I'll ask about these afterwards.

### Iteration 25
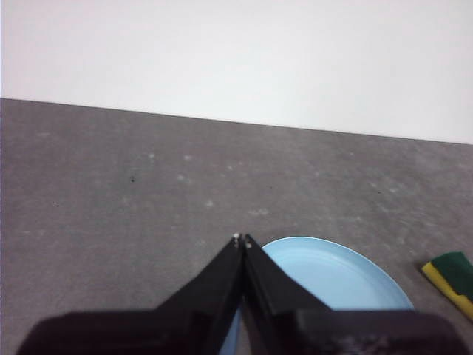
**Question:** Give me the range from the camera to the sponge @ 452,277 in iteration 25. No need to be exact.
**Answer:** 44 cm

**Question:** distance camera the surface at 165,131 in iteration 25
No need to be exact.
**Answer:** 70 cm


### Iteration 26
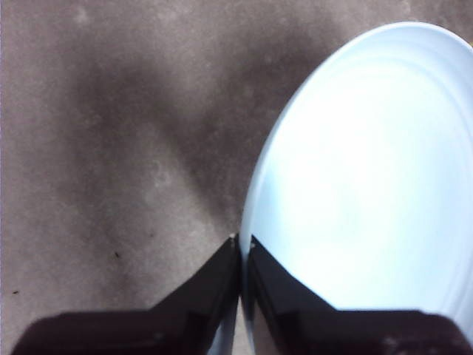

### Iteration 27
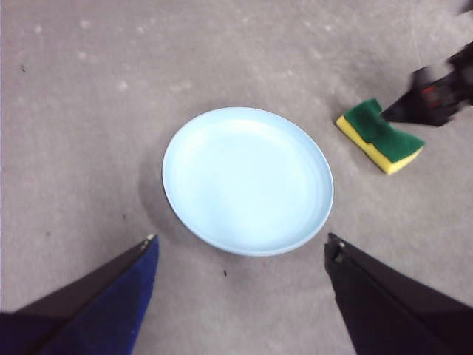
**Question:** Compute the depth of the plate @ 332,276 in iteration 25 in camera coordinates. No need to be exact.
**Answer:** 43 cm

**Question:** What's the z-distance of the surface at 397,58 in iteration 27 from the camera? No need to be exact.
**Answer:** 61 cm

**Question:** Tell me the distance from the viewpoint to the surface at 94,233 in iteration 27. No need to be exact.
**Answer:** 35 cm

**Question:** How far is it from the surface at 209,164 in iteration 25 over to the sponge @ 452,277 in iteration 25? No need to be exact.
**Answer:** 41 cm

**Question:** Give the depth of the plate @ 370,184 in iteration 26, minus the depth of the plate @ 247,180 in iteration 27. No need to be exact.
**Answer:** -22 cm

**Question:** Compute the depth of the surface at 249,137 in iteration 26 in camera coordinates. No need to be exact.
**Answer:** 29 cm

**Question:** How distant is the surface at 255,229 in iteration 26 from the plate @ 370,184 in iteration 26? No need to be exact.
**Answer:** 8 cm

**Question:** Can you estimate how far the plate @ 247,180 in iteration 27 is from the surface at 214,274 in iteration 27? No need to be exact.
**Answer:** 12 cm

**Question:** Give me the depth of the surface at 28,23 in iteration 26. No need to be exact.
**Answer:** 28 cm

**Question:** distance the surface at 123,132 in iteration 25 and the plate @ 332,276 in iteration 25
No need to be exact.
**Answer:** 47 cm

